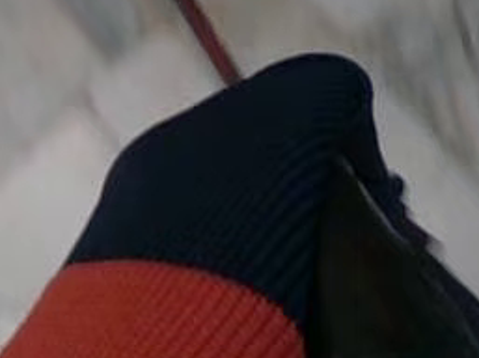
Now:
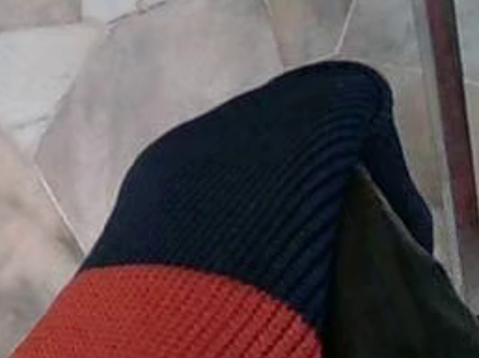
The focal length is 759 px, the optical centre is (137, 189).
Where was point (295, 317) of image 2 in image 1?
on the gripper
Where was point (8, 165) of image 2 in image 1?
out of view
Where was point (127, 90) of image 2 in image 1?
out of view
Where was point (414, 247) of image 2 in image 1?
on the gripper
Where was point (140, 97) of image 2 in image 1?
out of view
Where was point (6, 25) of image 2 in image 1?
out of view
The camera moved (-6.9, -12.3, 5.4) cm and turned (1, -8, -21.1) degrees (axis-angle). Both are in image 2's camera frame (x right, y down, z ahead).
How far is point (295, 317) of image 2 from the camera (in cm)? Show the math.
In image 1: it moves with the camera, so can't triangulate
Depth ~ 6.1 cm
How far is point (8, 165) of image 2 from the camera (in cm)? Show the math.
In image 1: out of view, so can't triangulate
Depth ~ 81.9 cm
